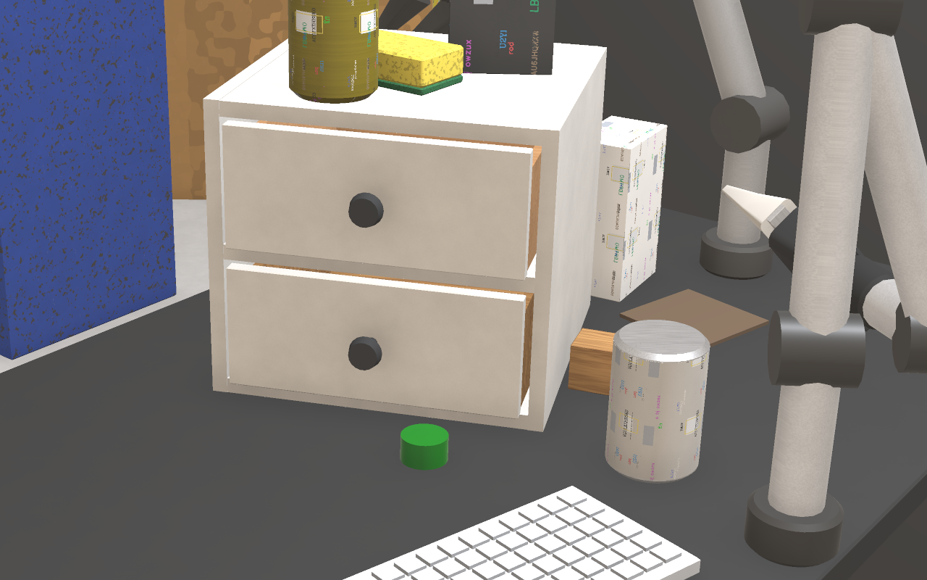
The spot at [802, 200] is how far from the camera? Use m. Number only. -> 1.05
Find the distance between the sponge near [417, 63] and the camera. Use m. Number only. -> 1.27
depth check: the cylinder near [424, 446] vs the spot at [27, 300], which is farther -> spot at [27, 300]
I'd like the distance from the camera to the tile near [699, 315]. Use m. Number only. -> 1.52
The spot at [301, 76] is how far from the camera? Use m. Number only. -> 1.25
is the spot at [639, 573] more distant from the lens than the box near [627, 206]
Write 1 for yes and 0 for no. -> 0
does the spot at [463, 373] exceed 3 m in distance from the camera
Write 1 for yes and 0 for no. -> 0
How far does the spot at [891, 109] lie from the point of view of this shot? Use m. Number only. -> 1.04
